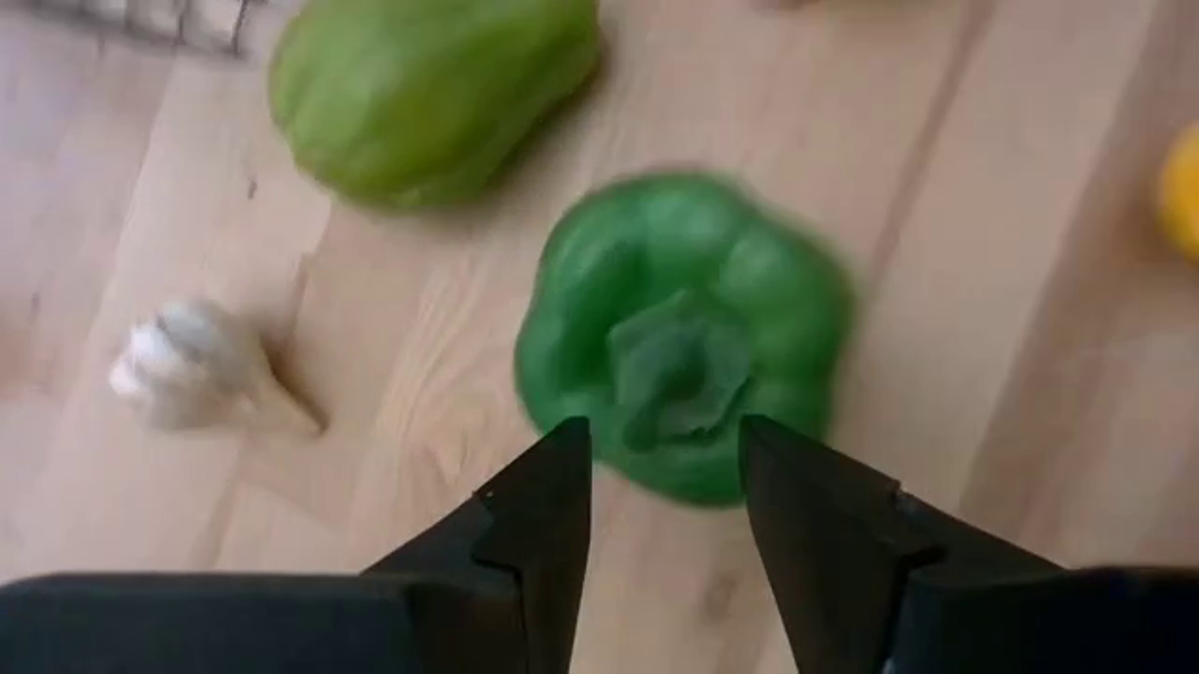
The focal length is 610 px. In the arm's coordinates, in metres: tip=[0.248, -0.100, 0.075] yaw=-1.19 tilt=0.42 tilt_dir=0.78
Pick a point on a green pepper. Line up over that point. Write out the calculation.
Green pepper: pixel (679, 334)
Where the gripper would land: (666, 438)
Offset right in the picture ≈ 0.003 m
Offset up in the picture ≈ 0.021 m
Picture right, in the arm's axes = (cos(yaw), sin(yaw)) = (cos(-1.19), sin(-1.19)) = (0.372, -0.928)
Picture up, in the arm's axes = (-sin(yaw), cos(yaw)) = (0.928, 0.372)
Move = offset right * picture right + offset up * picture up = 0.003 * (0.372, -0.928) + 0.021 * (0.928, 0.372) = (0.021, 0.005) m
Goal = tip + move = (0.248, -0.100) + (0.021, 0.005) = (0.269, -0.095) m
Distance to move = sqrt(0.021^2 + 0.005^2) = 0.022 m
Lined up before moving (within 0.02 m)? 0.022 >= 0.02, so no
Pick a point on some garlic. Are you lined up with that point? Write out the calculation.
Garlic: pixel (193, 366)
Where the gripper would land: (666, 438)
Offset right in the picture ≈ -0.156 m
Offset up in the picture ≈ 0.015 m
Picture right, in the arm's axes = (cos(yaw), sin(yaw)) = (cos(-1.19), sin(-1.19)) = (0.372, -0.928)
Picture up, in the arm's axes = (-sin(yaw), cos(yaw)) = (0.928, 0.372)
Move = offset right * picture right + offset up * picture up = -0.156 * (0.372, -0.928) + 0.015 * (0.928, 0.372) = (-0.044, 0.150) m
Goal = tip + move = (0.248, -0.100) + (-0.044, 0.150) = (0.204, 0.050) m
Distance to move = sqrt((-0.044)^2 + 0.150^2) = 0.156 m
Lined up (within 0.02 m)? 0.156 >= 0.02, so no
